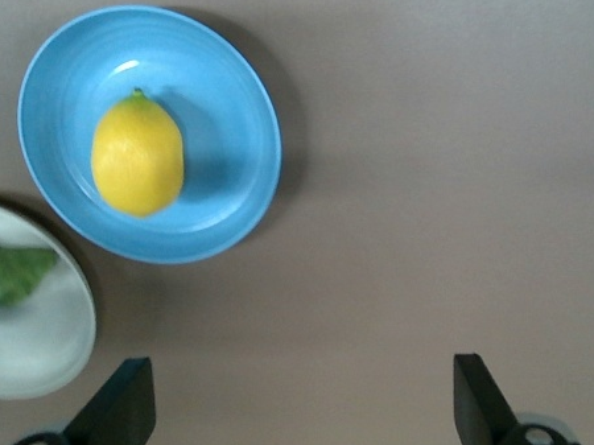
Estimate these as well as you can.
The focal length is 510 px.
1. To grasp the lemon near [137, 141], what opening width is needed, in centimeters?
That'd be about 7.3 cm.
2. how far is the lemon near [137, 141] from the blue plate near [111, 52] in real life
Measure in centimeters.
Looks like 8.1 cm.
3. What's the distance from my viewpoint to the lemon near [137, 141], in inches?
Maybe 13.5 in.
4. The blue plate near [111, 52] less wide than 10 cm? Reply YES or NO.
NO
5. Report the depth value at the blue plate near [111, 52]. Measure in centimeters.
It's about 37.4 cm away.
